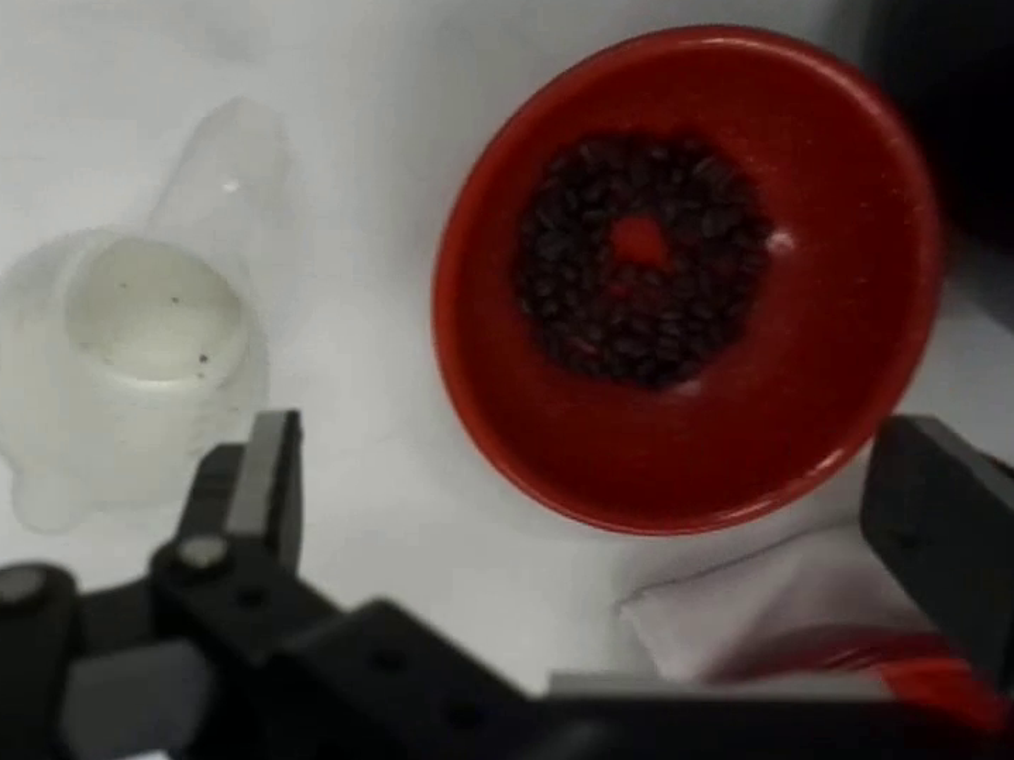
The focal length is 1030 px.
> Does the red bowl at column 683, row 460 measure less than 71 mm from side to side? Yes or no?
No
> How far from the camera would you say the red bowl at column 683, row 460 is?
361 mm
